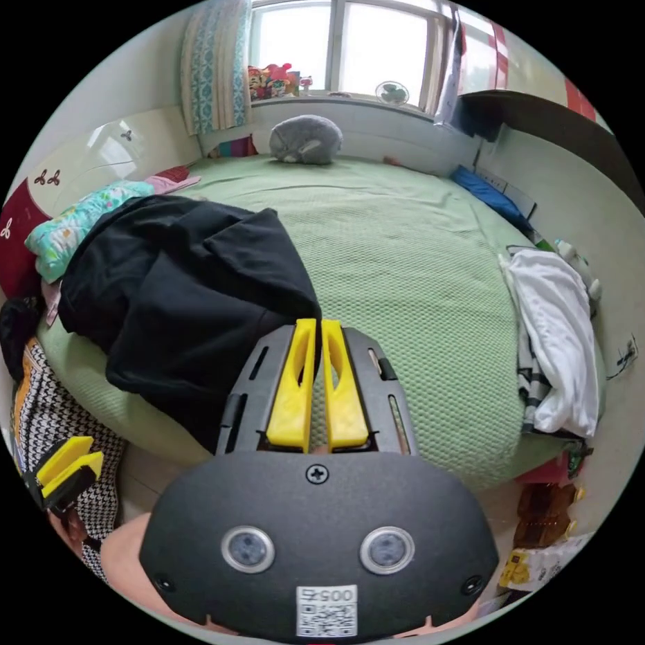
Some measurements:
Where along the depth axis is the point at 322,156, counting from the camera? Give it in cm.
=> Maybe 73.8 centimeters.
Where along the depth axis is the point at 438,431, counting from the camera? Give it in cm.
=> Maybe 13.4 centimeters.
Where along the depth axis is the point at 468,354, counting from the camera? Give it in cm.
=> Maybe 17.4 centimeters.
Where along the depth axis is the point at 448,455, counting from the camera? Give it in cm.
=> Maybe 12.0 centimeters.
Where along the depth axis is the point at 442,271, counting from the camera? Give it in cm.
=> Maybe 25.3 centimeters.
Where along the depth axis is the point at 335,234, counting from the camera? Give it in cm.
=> Maybe 30.7 centimeters.
